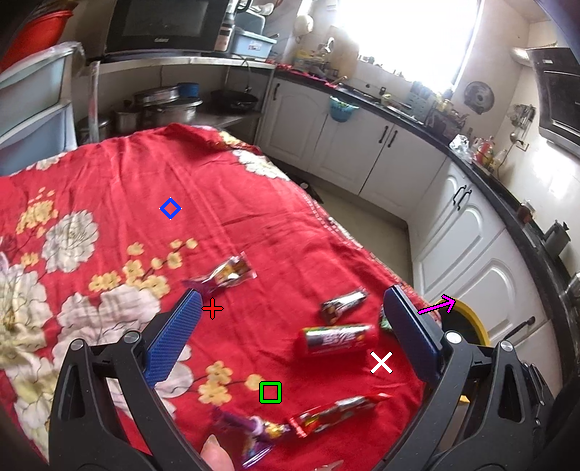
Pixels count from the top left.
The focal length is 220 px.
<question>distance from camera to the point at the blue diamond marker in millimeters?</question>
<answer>303</answer>
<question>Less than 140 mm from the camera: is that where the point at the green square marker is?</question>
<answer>no</answer>
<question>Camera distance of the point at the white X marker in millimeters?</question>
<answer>225</answer>
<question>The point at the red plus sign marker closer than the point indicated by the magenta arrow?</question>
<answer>yes</answer>
